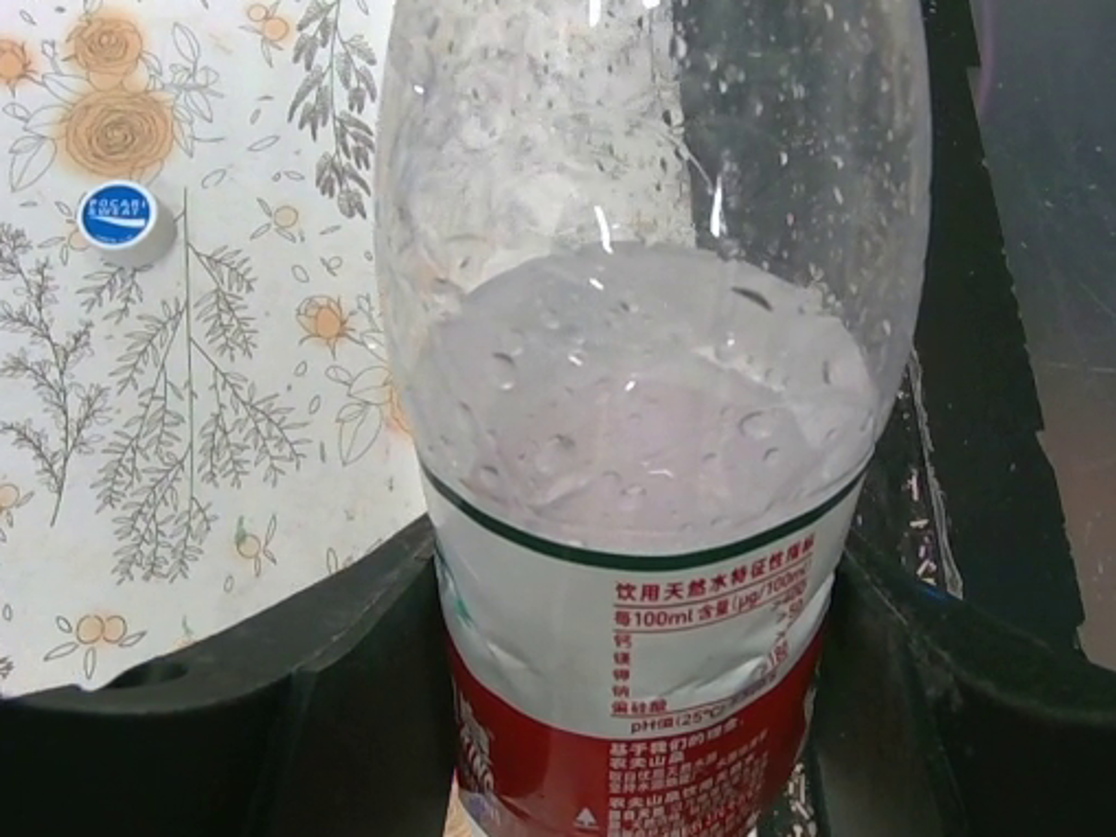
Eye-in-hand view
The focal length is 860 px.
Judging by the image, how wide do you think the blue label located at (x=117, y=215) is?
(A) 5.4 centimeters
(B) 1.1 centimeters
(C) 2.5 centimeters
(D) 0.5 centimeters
(C)
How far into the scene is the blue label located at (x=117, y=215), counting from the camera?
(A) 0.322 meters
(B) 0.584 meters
(A)
